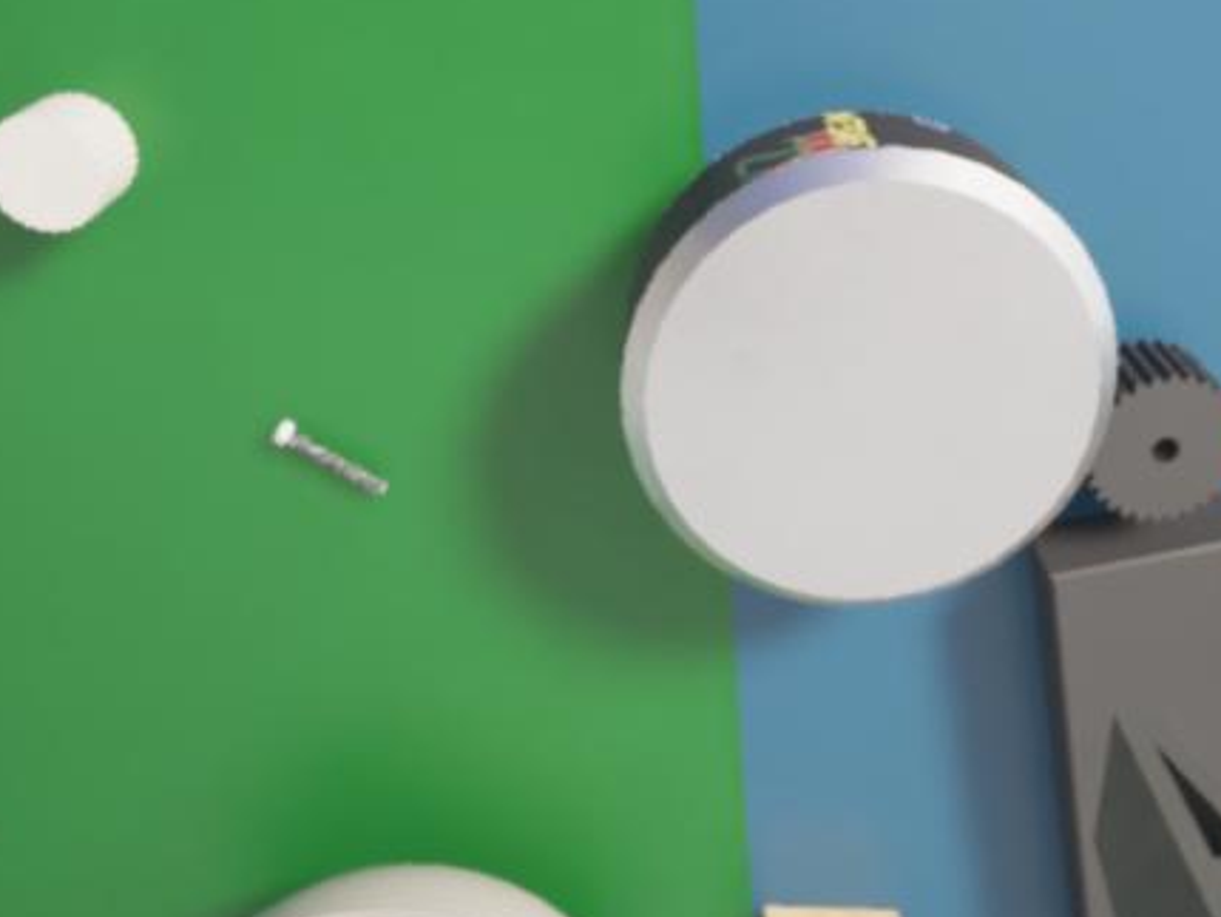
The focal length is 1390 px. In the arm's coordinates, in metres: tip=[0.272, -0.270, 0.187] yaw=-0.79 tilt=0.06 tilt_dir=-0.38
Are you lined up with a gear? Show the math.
Gear: pixel (1165, 432)
Going straight down, the gripper lands at: (592, 264)
Gap right in the picture ≈ 0.105 m
Gap up in the picture ≈ -0.028 m
Picture right, in the arm's axes = (cos(yaw), sin(yaw)) = (cos(-0.79), sin(-0.79)) = (0.704, -0.710)
Picture up, in the arm's axes = (-sin(yaw), cos(yaw)) = (0.710, 0.704)
Move = gap right * picture right + gap up * picture up = 0.105 * (0.704, -0.710) + (-0.028) * (0.710, 0.704) = (0.054, -0.094) m
Goal = tip + move = (0.272, -0.270) + (0.054, -0.094) = (0.326, -0.364) m
Length of the move = sqrt(0.054^2 + (-0.094)^2) = 0.108 m
Lined up (within 0.02 m)? 0.108 >= 0.02, so no
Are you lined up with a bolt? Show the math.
Bolt: pixel (327, 458)
Going straight down, the gripper lands at: (592, 264)
Gap right in the picture ≈ -0.053 m
Gap up in the picture ≈ -0.038 m
Picture right, in the arm's axes = (cos(yaw), sin(yaw)) = (cos(-0.79), sin(-0.79)) = (0.704, -0.710)
Picture up, in the arm's axes = (-sin(yaw), cos(yaw)) = (0.710, 0.704)
Move = gap right * picture right + gap up * picture up = -0.053 * (0.704, -0.710) + (-0.038) * (0.710, 0.704) = (-0.064, 0.011) m
Goal = tip + move = (0.272, -0.270) + (-0.064, 0.011) = (0.208, -0.259) m
Length of the move = sqrt((-0.064)^2 + 0.011^2) = 0.065 m
Lined up (within 0.02 m)? 0.065 >= 0.02, so no
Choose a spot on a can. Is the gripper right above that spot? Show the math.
Can: pixel (864, 359)
Going straight down, the gripper lands at: (592, 264)
Gap right in the picture ≈ 0.046 m
Gap up in the picture ≈ -0.006 m
Picture right, in the arm's axes = (cos(yaw), sin(yaw)) = (cos(-0.79), sin(-0.79)) = (0.704, -0.710)
Picture up, in the arm's axes = (-sin(yaw), cos(yaw)) = (0.710, 0.704)
Move = gap right * picture right + gap up * picture up = 0.046 * (0.704, -0.710) + (-0.006) * (0.710, 0.704) = (0.028, -0.037) m
Goal = tip + move = (0.272, -0.270) + (0.028, -0.037) = (0.300, -0.307) m
Length of the move = sqrt(0.028^2 + (-0.037)^2) = 0.046 m
Lined up (within 0.02 m)? 0.046 >= 0.02, so no
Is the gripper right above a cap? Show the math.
Cap: pixel (58, 163)
Going straight down, the gripper lands at: (592, 264)
Gap right in the picture ≈ -0.086 m
Gap up in the picture ≈ 0.024 m
Picture right, in the arm's axes = (cos(yaw), sin(yaw)) = (cos(-0.79), sin(-0.79)) = (0.704, -0.710)
Picture up, in the arm's axes = (-sin(yaw), cos(yaw)) = (0.710, 0.704)
Move = gap right * picture right + gap up * picture up = -0.086 * (0.704, -0.710) + 0.024 * (0.710, 0.704) = (-0.044, 0.078) m
Goal = tip + move = (0.272, -0.270) + (-0.044, 0.078) = (0.228, -0.192) m
Length of the move = sqrt((-0.044)^2 + 0.078^2) = 0.090 m
Lined up (within 0.02 m)? 0.090 >= 0.02, so no
